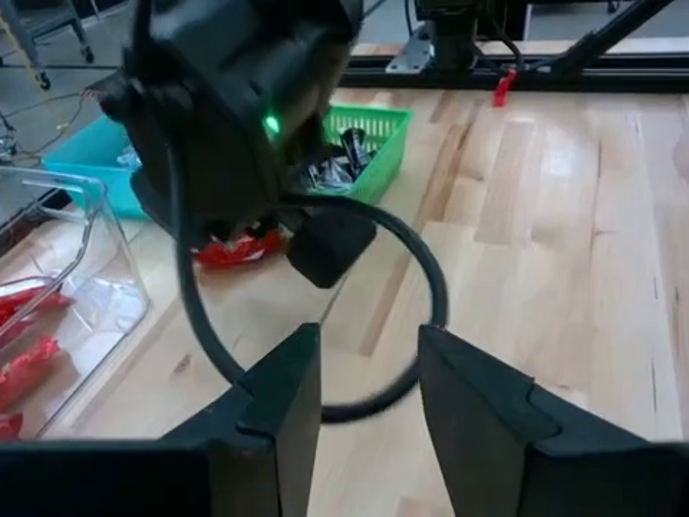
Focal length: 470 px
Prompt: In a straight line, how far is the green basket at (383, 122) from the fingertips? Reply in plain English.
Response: Straight-line range from the fingertips to the green basket at (383, 122): 396 mm.

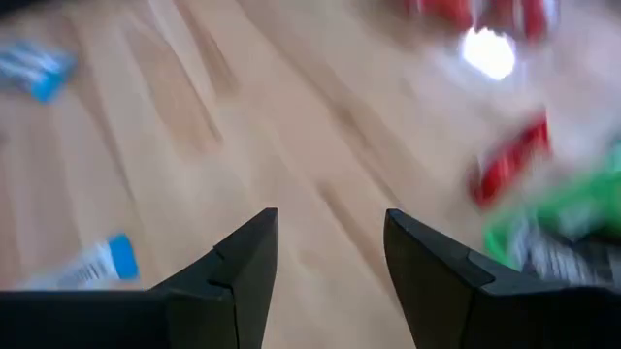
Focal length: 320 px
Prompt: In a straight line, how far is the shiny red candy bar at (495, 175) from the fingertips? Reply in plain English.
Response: Straight-line range from the fingertips to the shiny red candy bar at (495, 175): 170 mm.

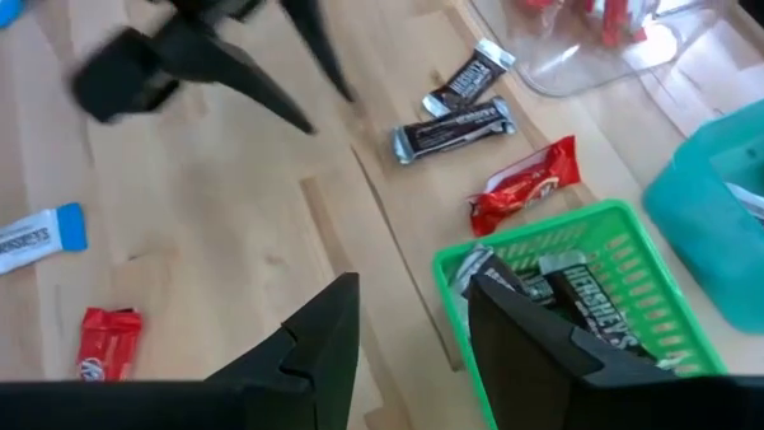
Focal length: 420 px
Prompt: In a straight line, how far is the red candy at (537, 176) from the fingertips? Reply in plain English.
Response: Straight-line range from the fingertips to the red candy at (537, 176): 188 mm.

